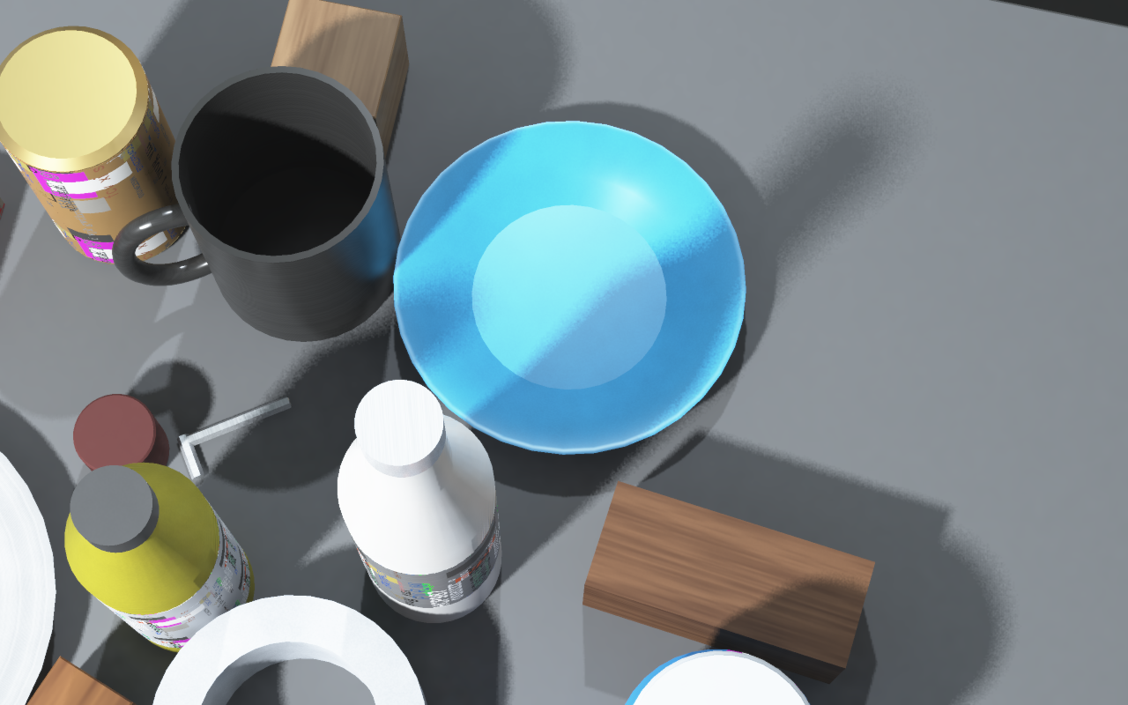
What distance is the bottle @ (420, 505) from the camera at?
718 mm
Estimate depth: the point at (960, 189).
945 mm
Give me the depth of the plate @ (569, 287).
924 mm
Relative to the point at (459, 493), how far back does the point at (573, 288) sit?
194 mm
Please determine how far apart the point at (960, 189) and the mug @ (279, 197) are.
322 mm
Compute the depth of the point at (1032, 471) in camera coordinates.
905 mm
